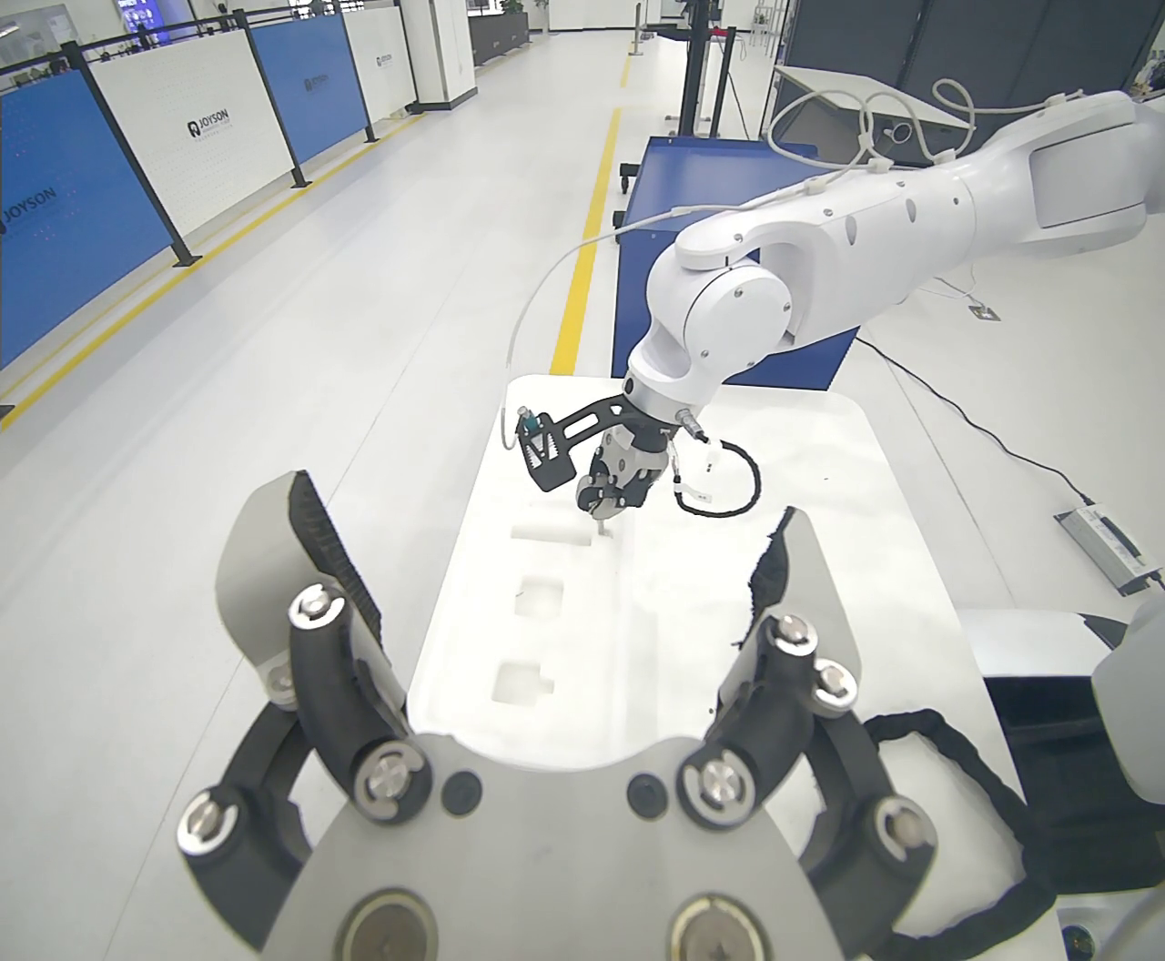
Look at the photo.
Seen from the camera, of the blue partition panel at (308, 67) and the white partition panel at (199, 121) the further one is the blue partition panel.
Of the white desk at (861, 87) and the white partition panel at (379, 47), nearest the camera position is the white desk.
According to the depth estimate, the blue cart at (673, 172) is 87 cm from the camera.
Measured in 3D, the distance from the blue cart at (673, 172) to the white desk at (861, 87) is 227 cm.
